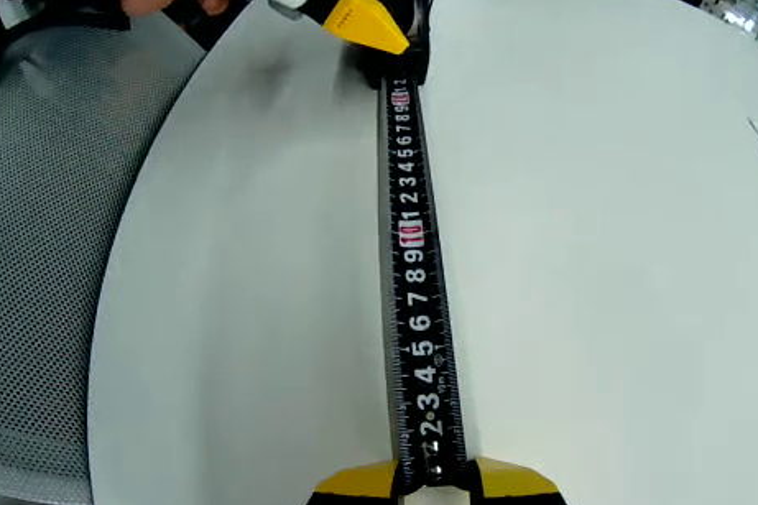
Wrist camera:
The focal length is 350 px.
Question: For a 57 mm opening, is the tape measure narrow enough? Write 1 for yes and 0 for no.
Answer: 1

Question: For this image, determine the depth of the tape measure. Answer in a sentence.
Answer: That's 130 mm.

